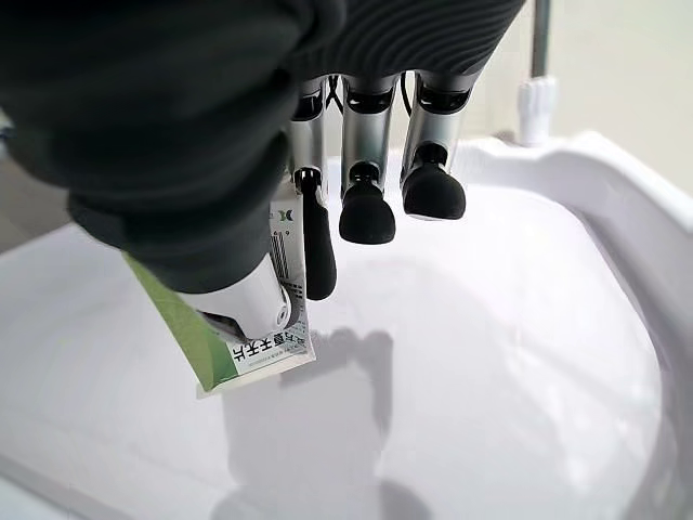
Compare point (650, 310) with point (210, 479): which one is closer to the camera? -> point (210, 479)
